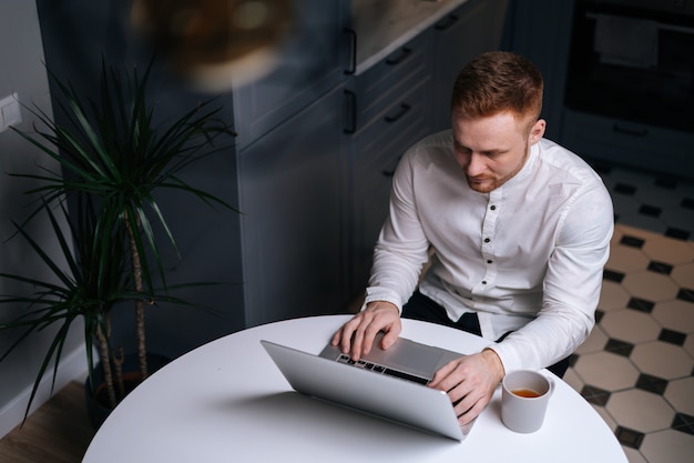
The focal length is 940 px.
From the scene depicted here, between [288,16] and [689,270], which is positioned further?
[689,270]

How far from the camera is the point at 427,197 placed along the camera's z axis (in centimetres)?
238

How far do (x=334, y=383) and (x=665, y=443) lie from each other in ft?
5.49

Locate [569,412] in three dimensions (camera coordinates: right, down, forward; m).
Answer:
(0.43, 0.35, 1.82)

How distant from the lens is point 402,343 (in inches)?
78.5

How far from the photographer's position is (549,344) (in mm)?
2090

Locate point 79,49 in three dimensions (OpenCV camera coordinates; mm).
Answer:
(-764, -519, 2693)

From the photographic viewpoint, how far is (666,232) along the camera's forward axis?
4008mm

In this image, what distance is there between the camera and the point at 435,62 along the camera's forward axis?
3.62 m

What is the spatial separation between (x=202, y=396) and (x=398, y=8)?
76.5 inches

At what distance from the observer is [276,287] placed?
9.87ft

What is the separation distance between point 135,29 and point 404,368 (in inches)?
50.4

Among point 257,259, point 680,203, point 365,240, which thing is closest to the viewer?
point 257,259

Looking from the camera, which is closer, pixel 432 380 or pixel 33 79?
pixel 432 380

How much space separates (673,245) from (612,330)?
2.20 ft

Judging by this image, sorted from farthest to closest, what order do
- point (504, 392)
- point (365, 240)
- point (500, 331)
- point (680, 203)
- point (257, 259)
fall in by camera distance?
point (680, 203) → point (365, 240) → point (257, 259) → point (500, 331) → point (504, 392)

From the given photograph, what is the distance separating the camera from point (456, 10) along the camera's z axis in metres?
3.69

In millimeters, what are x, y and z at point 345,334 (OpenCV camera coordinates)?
(-4, 219, 2008)

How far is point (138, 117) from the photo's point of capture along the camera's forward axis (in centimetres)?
259

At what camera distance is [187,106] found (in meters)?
2.61

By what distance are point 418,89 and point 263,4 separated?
3.56 feet

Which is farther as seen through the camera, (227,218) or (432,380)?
(227,218)

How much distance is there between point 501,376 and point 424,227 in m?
0.62
